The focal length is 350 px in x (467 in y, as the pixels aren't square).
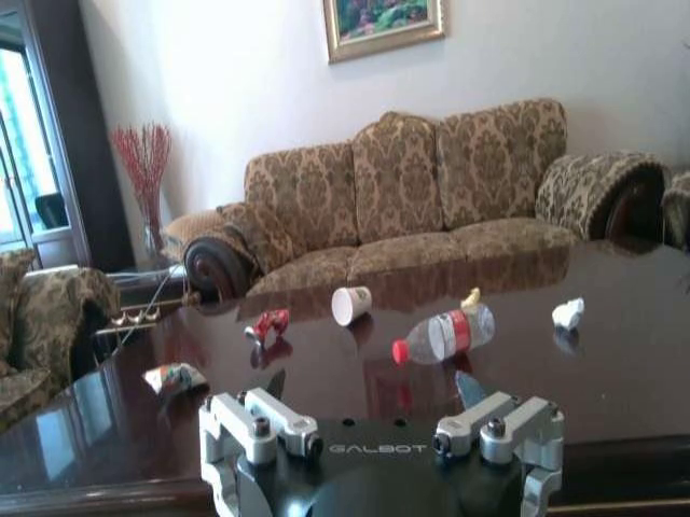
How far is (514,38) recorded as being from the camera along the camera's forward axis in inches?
90.69

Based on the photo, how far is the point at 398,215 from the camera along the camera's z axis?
221.9 cm

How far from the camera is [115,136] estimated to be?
248.5cm

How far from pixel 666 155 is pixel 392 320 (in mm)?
2472

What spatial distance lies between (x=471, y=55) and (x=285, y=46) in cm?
129.2

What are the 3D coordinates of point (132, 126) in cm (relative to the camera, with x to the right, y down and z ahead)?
(-168.8, -80.7, 271.9)

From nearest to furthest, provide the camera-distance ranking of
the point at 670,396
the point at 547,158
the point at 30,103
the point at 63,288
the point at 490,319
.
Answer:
1. the point at 670,396
2. the point at 490,319
3. the point at 63,288
4. the point at 547,158
5. the point at 30,103

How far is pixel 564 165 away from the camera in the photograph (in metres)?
1.897

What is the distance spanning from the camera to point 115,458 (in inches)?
23.26

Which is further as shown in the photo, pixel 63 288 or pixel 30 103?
pixel 30 103

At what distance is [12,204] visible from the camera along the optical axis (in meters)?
2.484

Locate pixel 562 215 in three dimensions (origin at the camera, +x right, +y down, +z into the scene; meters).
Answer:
(1.070, -0.181, 1.745)

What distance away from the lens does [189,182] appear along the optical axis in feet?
8.946

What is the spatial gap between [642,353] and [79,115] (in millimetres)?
3215

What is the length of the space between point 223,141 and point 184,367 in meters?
2.167

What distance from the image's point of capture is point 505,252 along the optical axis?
5.142 ft

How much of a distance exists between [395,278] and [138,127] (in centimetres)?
248.3

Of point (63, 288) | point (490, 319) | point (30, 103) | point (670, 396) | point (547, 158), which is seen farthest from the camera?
point (30, 103)

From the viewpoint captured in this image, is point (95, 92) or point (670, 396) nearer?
point (670, 396)

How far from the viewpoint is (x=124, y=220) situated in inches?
111.20

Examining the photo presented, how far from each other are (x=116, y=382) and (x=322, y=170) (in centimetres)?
164.0

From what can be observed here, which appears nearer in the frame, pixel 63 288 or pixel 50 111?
pixel 63 288

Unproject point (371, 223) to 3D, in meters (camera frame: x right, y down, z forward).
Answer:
(0.148, -0.196, 2.249)
